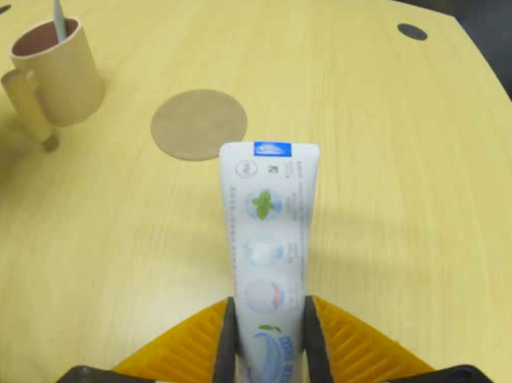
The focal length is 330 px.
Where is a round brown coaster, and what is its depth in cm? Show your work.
Position in the image: (198, 121)
Opposite edges: (151, 124), (246, 124)
Apparent size = 246 − 151 = 95 px
Real size ≈ 9.4 cm
Distance = focal length × real size / apparent size = 330 × 9.4 / 95 = 32.7 cm
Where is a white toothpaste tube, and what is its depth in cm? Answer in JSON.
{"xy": [267, 169], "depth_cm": 11.9}
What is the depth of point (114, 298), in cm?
20.1
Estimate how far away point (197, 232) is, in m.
0.24
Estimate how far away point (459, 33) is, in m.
0.51
